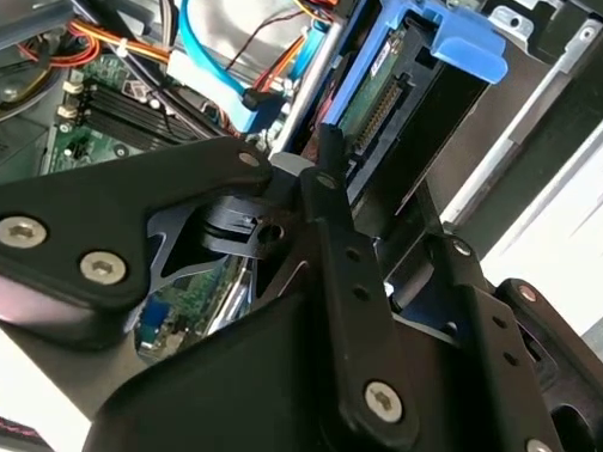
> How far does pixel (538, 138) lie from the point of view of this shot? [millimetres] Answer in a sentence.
The estimated depth of pixel (538, 138) from the camera is 175 mm.
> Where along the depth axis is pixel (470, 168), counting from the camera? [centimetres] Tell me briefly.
The z-distance from the camera to pixel (470, 168) is 20.4 cm.
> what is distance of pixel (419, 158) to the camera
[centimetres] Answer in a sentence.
Seen from the camera, pixel (419, 158) lies at a depth of 13.0 cm.
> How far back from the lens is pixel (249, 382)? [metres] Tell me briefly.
The z-distance from the camera to pixel (249, 382) is 0.067 m.
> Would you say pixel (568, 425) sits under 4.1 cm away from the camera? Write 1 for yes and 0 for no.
0
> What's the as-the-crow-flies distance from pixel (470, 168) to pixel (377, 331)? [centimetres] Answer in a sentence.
The actual distance between pixel (470, 168) and pixel (377, 331) is close to 14.8 cm.
